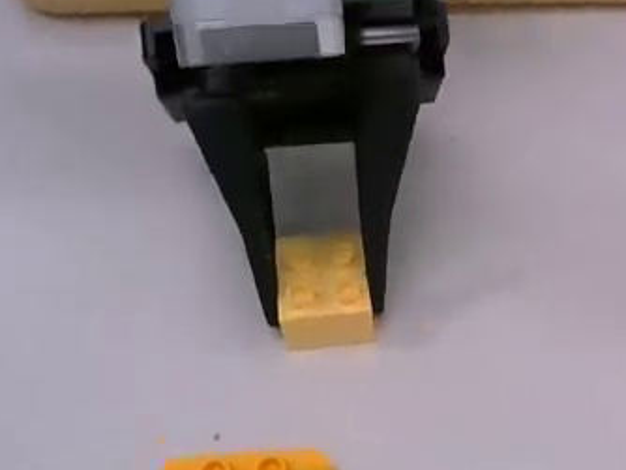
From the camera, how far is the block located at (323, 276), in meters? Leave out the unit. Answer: 0.258
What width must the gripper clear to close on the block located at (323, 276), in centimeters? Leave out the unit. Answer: 2.9
